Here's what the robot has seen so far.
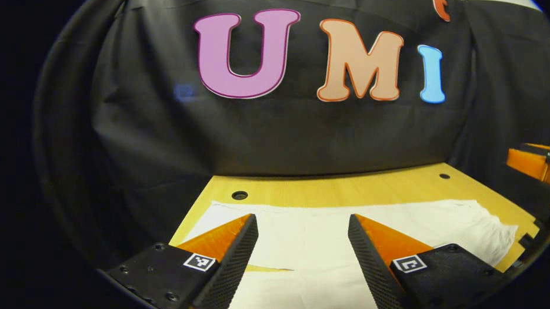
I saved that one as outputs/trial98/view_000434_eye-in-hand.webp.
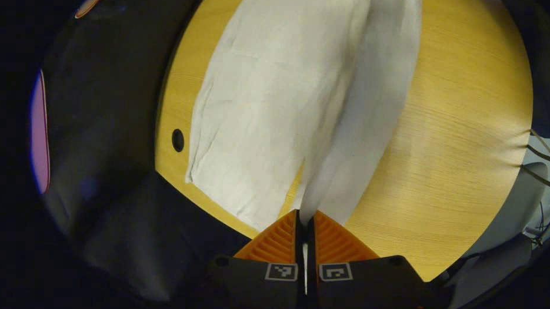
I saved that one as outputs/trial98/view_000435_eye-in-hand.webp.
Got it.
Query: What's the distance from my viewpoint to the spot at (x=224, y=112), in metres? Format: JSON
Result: {"estimate_m": 0.280}
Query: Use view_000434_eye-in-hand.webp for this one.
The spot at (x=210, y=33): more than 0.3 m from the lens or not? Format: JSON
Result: {"estimate": true}
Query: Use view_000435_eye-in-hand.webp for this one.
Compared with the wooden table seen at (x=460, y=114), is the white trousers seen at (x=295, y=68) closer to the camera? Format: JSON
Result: {"estimate": false}
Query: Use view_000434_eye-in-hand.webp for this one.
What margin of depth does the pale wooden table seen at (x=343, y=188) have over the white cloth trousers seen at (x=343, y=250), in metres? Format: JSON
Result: {"estimate_m": 0.244}
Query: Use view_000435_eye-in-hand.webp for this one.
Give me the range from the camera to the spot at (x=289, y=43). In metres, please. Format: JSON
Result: {"estimate_m": 0.212}
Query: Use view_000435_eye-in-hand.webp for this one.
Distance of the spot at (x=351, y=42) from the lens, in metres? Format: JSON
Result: {"estimate_m": 0.171}
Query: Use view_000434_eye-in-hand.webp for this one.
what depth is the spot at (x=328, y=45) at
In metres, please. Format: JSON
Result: {"estimate_m": 0.431}
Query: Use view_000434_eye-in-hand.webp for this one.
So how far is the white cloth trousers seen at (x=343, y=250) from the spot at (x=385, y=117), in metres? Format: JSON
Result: {"estimate_m": 0.483}
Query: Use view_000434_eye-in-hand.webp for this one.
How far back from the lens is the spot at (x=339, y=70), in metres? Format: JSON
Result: {"estimate_m": 0.465}
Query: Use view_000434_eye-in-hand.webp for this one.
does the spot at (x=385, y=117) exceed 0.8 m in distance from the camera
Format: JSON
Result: {"estimate": false}
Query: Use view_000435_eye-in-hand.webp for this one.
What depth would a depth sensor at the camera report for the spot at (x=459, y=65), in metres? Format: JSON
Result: {"estimate_m": 0.112}
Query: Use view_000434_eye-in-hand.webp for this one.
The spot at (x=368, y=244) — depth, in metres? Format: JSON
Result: {"estimate_m": 0.102}
